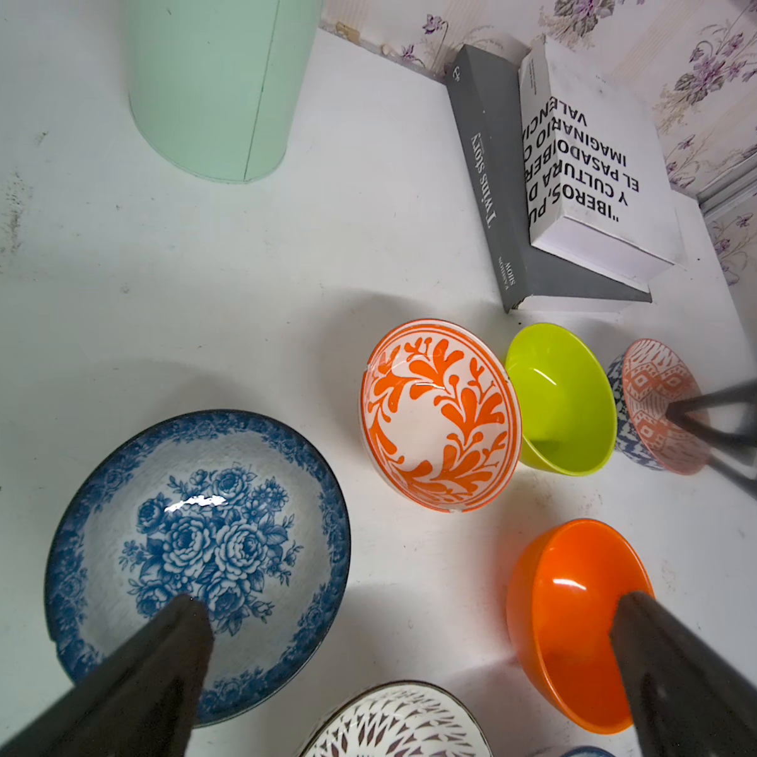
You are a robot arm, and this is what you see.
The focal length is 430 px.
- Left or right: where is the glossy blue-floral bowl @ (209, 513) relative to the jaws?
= left
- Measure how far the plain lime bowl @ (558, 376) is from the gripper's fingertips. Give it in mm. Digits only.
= 302
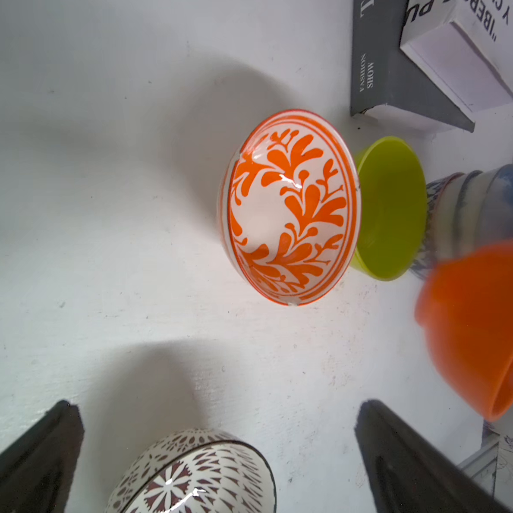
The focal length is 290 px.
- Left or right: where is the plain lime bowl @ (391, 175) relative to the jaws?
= right
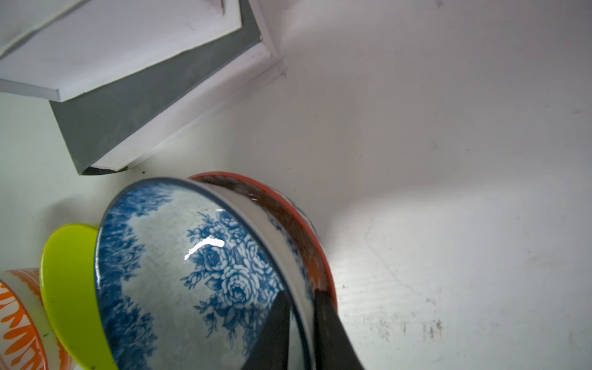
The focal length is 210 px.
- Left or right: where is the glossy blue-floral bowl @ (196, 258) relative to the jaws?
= left
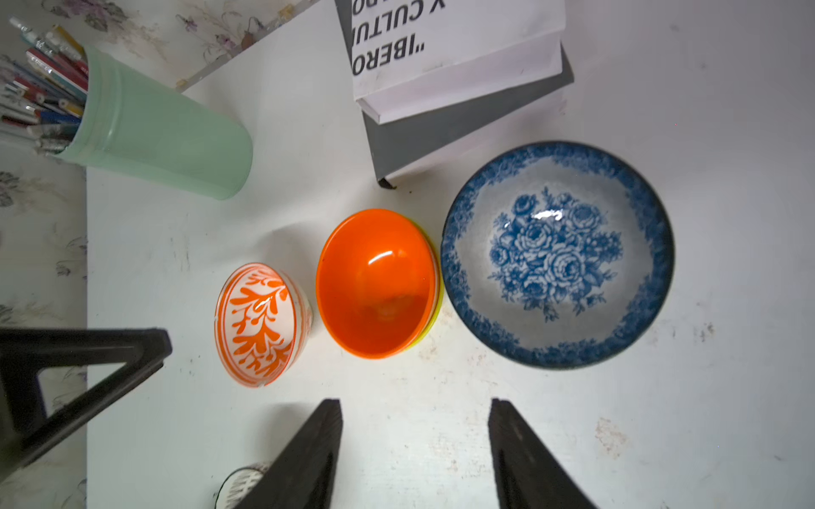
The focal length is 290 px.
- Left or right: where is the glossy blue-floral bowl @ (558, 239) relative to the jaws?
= right
